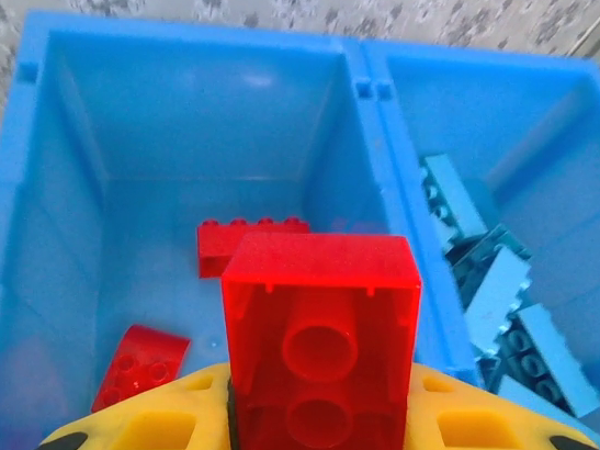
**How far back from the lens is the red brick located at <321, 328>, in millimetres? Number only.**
71

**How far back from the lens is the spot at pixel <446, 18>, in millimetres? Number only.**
354

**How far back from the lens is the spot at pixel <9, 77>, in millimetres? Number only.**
259

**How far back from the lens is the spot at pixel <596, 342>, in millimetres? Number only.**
245

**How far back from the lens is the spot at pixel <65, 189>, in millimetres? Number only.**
194

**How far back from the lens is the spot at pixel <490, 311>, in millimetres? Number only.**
221

